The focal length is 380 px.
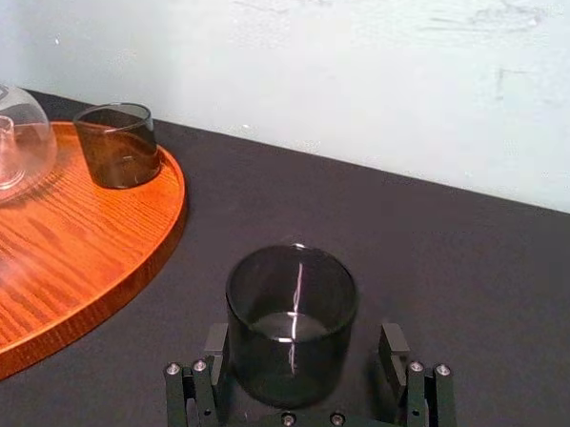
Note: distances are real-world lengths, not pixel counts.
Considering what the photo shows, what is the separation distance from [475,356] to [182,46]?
42.9 centimetres

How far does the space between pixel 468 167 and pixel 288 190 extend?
0.18 metres

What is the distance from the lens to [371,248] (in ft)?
0.98

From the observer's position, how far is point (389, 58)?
14.14 inches

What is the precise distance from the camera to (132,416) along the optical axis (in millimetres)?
186

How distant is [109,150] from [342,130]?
235mm

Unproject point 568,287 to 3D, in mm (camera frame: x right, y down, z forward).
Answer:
(209, 54, 269)

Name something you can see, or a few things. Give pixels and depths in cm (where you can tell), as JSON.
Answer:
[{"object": "dark smoked glass", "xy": [292, 316]}, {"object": "round orange-brown wooden tray", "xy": [129, 246], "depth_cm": 28.7}]

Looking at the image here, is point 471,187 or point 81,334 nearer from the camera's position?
point 81,334

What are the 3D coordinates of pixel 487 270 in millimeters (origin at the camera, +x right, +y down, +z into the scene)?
(155, 43, 282)

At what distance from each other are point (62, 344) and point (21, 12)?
51.8 centimetres

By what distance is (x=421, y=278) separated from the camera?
273 millimetres

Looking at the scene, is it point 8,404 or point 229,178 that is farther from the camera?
point 229,178

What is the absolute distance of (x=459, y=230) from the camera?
323mm

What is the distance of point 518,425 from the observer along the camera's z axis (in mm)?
187

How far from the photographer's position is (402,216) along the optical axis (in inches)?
13.25

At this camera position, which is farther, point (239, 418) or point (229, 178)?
point (229, 178)

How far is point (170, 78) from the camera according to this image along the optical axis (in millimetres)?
472
